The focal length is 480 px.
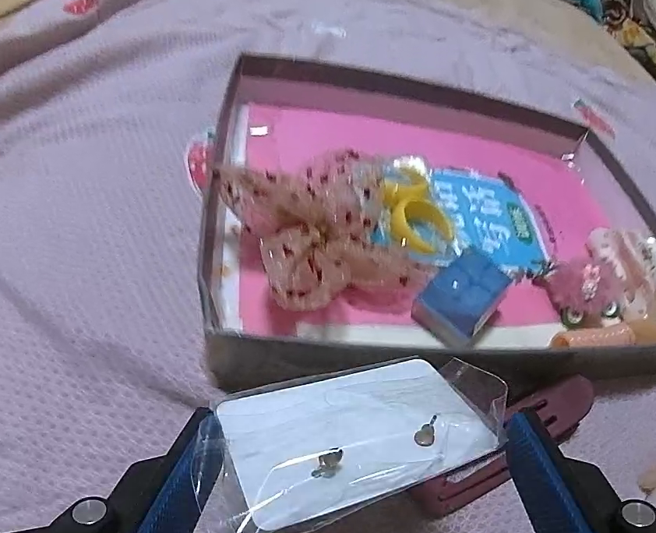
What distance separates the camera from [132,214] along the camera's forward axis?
0.23 m

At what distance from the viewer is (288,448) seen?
10.0cm

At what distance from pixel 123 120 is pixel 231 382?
19.3 centimetres

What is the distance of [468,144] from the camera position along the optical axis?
35.2 cm

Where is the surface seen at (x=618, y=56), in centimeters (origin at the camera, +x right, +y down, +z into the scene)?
(59.2, -45.1, 79.6)

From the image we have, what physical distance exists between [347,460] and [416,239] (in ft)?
0.53

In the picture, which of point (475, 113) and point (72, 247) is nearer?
point (72, 247)

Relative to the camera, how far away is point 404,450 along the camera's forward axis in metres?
0.10

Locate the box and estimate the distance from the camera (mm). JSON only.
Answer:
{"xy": [636, 355], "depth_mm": 208}

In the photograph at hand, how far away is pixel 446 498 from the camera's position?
0.17m

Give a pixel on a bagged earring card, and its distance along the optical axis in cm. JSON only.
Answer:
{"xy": [355, 449], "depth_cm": 10.0}

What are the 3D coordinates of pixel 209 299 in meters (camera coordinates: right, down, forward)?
(-0.042, 0.011, 0.165)

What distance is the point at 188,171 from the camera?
26.3 cm

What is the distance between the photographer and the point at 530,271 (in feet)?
0.88

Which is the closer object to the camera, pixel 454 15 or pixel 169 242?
pixel 169 242

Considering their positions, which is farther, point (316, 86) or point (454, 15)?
point (454, 15)

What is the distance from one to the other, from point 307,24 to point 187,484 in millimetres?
440

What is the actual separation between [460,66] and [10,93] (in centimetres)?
40.6

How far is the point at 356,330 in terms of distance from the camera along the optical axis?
0.21 meters
